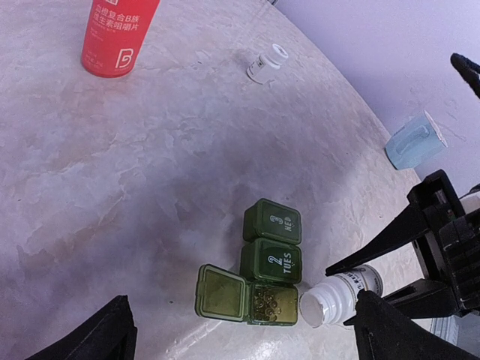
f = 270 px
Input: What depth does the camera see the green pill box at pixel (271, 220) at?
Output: About 183 millimeters from the camera.
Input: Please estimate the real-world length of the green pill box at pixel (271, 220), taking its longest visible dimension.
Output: Estimated 43 millimeters.
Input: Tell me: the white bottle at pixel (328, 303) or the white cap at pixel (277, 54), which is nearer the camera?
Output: That's the white bottle.
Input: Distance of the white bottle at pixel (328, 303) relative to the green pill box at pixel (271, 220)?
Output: It comes to 69 millimeters.
